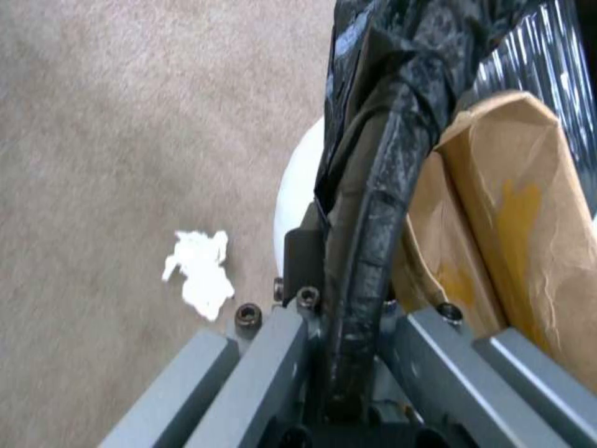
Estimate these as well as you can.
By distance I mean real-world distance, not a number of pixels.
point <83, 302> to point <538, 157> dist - 47.2 cm
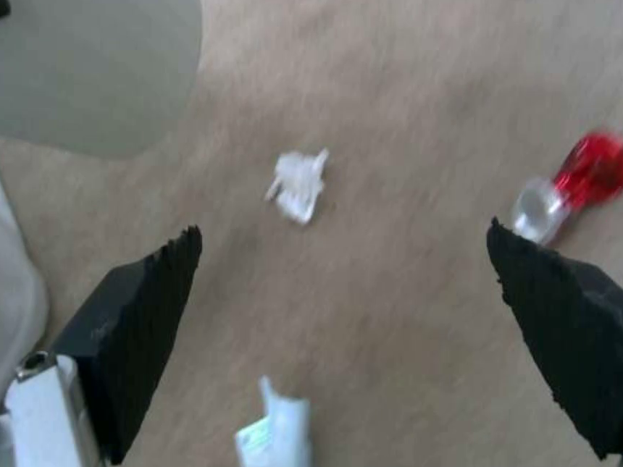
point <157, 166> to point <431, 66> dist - 52.8 cm
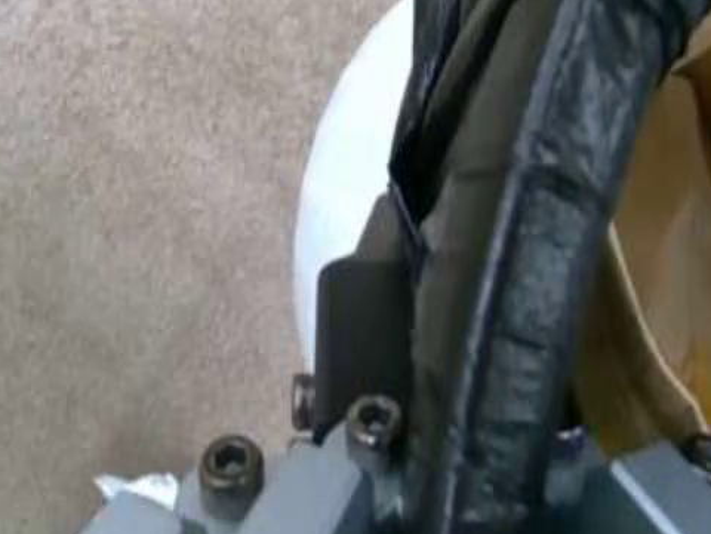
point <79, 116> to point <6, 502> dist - 18.8 cm
